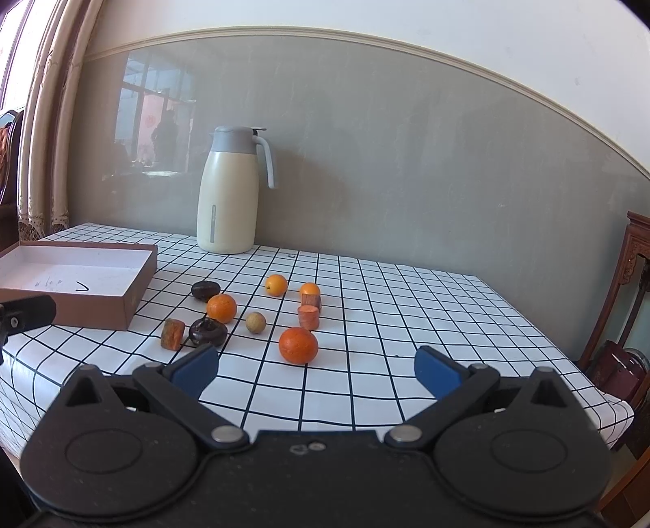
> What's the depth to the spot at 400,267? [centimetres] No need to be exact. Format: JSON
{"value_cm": 73}
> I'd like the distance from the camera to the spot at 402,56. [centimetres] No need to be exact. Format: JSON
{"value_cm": 58}
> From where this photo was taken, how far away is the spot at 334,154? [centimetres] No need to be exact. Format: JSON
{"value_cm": 67}
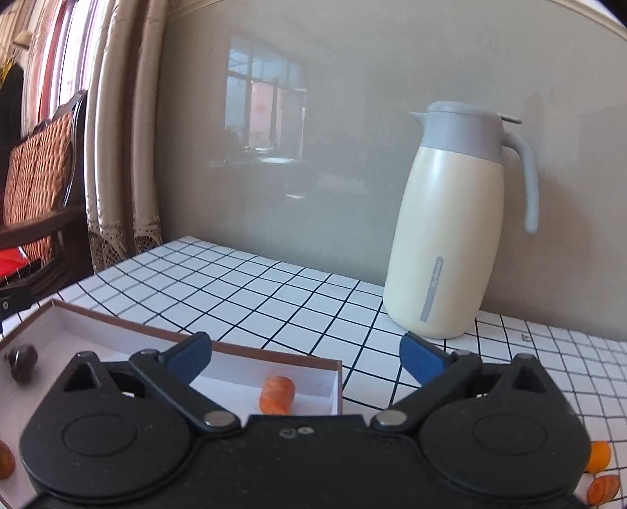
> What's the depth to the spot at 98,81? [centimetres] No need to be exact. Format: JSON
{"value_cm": 41}
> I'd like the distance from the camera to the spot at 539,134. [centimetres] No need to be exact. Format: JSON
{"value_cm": 29}
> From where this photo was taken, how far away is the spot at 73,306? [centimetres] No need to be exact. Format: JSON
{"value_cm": 24}
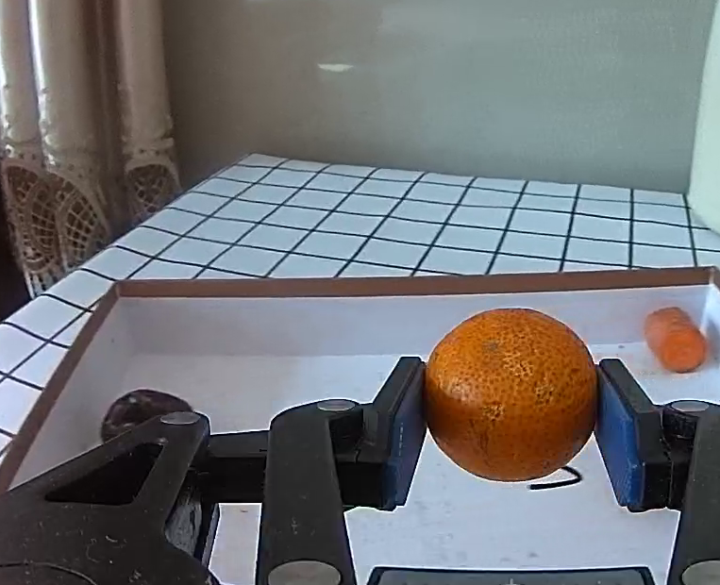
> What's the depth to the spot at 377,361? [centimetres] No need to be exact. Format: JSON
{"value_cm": 37}
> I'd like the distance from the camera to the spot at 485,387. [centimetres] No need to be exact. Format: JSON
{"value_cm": 13}
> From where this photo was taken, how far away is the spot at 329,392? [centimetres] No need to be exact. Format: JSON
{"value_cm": 35}
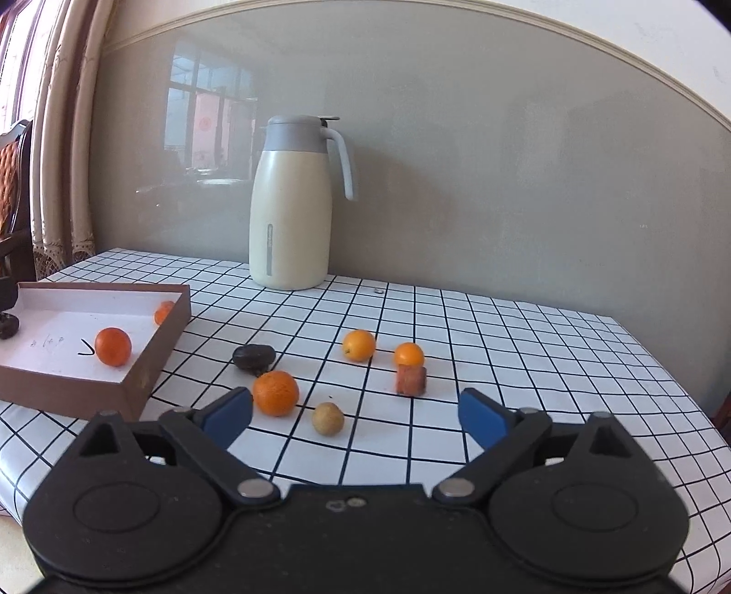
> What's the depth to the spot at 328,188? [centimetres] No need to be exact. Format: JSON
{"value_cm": 50}
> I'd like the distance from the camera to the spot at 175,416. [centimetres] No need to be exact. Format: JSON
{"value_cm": 8}
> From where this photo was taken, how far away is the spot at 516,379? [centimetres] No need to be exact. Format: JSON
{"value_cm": 36}
